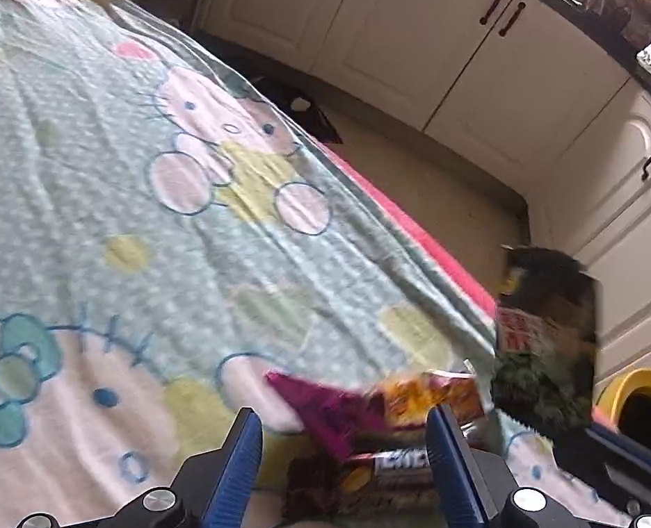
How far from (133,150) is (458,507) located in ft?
0.593

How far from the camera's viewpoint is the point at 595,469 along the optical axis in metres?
0.116

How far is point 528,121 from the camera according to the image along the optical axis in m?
1.185

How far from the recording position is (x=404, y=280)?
192 millimetres

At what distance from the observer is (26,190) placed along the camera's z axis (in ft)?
0.464

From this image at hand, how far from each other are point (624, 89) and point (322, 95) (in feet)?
3.192

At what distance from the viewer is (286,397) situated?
0.129 meters

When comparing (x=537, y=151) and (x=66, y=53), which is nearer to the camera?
(x=66, y=53)

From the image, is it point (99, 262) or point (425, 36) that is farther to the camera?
point (425, 36)

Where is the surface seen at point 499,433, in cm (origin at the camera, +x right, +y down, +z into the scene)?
(7.5, 7.1, 16.3)

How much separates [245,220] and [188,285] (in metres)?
0.041

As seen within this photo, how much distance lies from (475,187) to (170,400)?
145.4 cm

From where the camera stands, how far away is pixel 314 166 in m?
0.216

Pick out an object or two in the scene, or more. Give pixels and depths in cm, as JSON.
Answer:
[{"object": "pink-and-orange foil wrapper", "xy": [374, 407], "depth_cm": 12.5}, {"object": "brown chocolate-bar wrapper", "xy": [374, 488], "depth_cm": 12.0}]

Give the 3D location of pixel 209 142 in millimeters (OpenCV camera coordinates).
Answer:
(-55, -59, 195)

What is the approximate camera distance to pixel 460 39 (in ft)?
3.577

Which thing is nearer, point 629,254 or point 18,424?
point 18,424

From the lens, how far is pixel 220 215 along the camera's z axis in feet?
0.567
